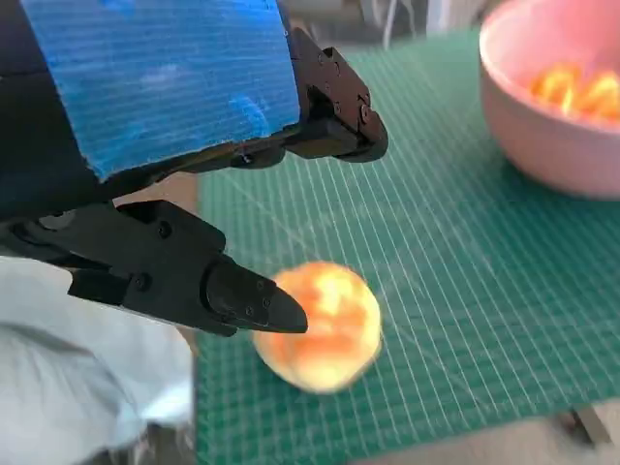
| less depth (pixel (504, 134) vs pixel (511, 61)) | pixel (504, 134) |
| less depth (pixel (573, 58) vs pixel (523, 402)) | pixel (523, 402) |
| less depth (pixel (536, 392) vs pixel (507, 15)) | pixel (536, 392) |
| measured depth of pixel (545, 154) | 0.228 metres |
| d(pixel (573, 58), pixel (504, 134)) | 0.150 metres |
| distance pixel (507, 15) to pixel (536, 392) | 0.277 metres |
